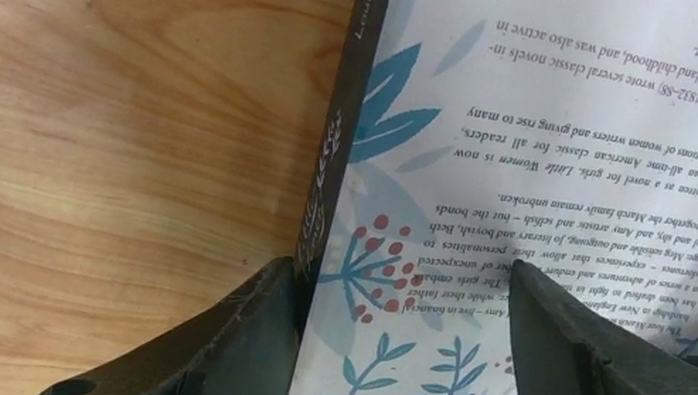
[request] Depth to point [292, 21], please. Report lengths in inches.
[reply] 5.1 in
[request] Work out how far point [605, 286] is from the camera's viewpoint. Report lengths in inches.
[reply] 5.9 in
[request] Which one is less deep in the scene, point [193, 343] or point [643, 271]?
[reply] point [193, 343]
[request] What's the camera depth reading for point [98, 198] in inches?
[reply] 5.5 in
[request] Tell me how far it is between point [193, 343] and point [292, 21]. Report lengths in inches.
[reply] 2.8 in
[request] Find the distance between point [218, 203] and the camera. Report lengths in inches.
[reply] 5.8 in
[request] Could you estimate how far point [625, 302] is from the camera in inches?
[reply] 6.1 in
